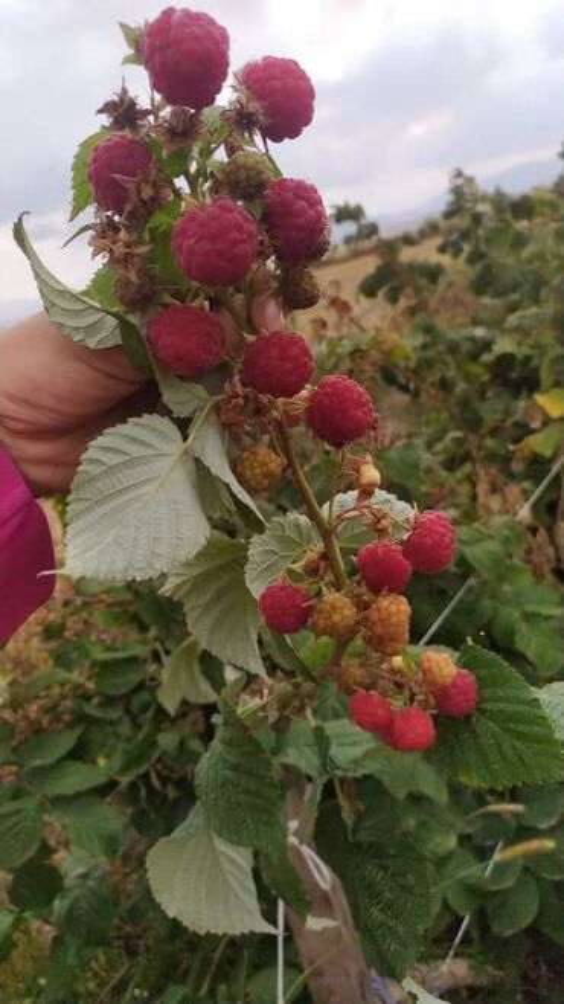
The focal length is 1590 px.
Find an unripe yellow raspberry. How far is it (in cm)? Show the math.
Position in the image: (387, 624)
Opposite edges: (384, 655), (392, 592)
Size in pixels = sqrt((392 - 384)^2 + (655 - 592)^2) = 64 px
True size: about 1.6 cm
Depth = focal length * true size / size in pixels = 1590 * 1.6 / 64 = 39.8 cm
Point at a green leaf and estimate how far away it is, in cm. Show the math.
Position in the image: (381, 894)
Opposite edges: (333, 815), (412, 963)
Size in pixels = sqrt((412 - 333)^2 + (963 - 815)^2) = 168 px
True size: about 5.4 cm
Depth = focal length * true size / size in pixels = 1590 * 5.4 / 168 = 51.1 cm
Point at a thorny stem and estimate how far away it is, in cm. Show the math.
Position in the image: (313, 507)
Opposite edges: (281, 418), (345, 585)
Size in pixels = sqrt((345 - 281)^2 + (585 - 418)^2) = 179 px
True size: about 4.7 cm
Depth = focal length * true size / size in pixels = 1590 * 4.7 / 179 = 41.7 cm
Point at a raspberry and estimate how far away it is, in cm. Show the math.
Position in the image: (186, 57)
Opposite edges: (171, 8), (200, 110)
Size in pixels = sqrt((200 - 171)^2 + (110 - 8)^2) = 106 px
True size: about 2.5 cm
Depth = focal length * true size / size in pixels = 1590 * 2.5 / 106 = 37.5 cm
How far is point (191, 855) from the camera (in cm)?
50.4
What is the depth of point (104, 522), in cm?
38.0
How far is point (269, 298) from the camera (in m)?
0.404
